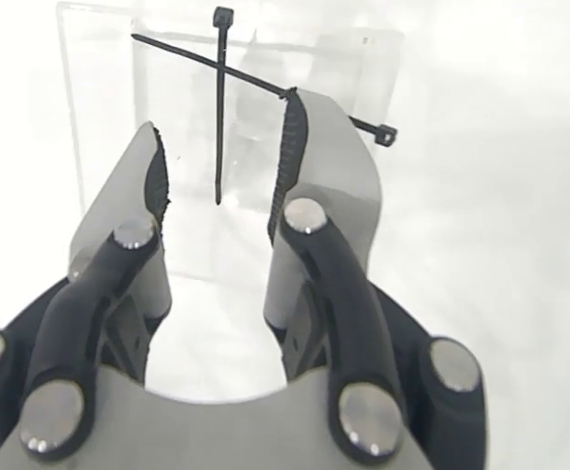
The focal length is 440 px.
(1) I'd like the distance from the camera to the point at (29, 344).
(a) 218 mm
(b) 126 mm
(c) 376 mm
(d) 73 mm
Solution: d
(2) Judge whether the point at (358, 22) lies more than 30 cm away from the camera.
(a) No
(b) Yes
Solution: a
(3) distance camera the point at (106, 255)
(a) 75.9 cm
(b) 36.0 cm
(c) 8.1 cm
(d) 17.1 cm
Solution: c
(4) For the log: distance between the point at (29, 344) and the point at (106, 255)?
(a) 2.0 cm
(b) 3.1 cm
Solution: a
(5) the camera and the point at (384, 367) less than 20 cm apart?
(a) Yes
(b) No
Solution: a
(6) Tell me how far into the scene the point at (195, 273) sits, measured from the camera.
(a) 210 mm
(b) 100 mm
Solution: a
